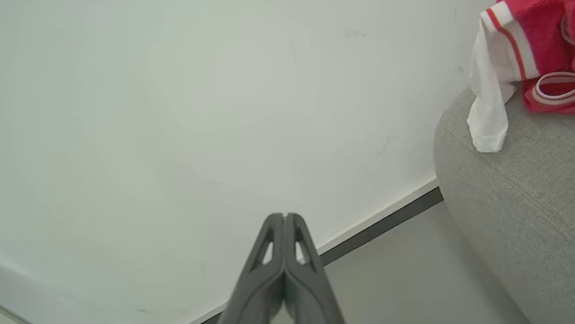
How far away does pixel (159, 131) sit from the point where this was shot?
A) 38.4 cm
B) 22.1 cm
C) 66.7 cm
C) 66.7 cm
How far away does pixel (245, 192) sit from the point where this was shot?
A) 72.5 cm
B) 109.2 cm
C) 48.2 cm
A) 72.5 cm
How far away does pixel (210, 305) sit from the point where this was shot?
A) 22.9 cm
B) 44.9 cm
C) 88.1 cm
C) 88.1 cm
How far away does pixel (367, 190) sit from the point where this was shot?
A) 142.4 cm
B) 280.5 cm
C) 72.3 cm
C) 72.3 cm
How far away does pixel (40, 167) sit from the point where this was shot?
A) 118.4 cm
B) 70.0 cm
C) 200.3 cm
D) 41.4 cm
B) 70.0 cm
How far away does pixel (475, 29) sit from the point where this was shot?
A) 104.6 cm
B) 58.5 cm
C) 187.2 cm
B) 58.5 cm
